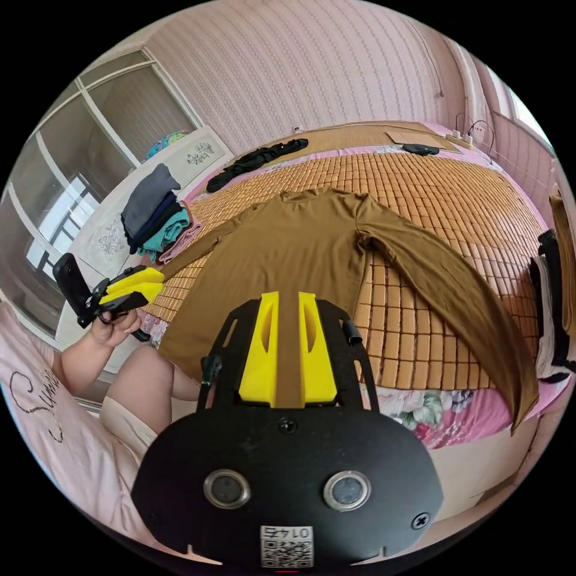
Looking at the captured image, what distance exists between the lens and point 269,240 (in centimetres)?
48.1

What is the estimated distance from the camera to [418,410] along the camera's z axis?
17.1cm

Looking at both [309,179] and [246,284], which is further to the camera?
[309,179]

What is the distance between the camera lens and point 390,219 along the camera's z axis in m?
0.358

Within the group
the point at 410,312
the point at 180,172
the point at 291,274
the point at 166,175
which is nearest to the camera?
the point at 410,312

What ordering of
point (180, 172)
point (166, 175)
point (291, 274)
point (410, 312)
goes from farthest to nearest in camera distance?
point (180, 172) → point (166, 175) → point (291, 274) → point (410, 312)

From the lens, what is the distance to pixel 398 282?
278mm

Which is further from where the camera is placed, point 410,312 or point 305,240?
point 305,240

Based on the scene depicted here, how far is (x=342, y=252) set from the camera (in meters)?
0.362

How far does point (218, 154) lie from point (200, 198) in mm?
1028

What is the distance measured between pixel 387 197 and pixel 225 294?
21.89 inches

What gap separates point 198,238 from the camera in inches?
27.56

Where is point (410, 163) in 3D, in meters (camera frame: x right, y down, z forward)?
(0.518, -0.538, 0.457)

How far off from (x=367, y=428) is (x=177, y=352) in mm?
518

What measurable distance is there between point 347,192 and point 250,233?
13.73 inches

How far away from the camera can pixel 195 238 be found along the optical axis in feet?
2.346

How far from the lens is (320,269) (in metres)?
0.364

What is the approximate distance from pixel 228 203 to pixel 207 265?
1.540ft

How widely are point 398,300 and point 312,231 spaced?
27.9 centimetres

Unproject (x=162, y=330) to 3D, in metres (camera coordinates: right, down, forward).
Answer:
(-0.441, 0.134, 0.490)

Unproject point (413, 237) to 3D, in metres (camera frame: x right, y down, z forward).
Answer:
(0.288, -0.124, 0.306)

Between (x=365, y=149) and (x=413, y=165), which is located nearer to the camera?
(x=413, y=165)

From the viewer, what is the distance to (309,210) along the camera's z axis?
48.2 centimetres
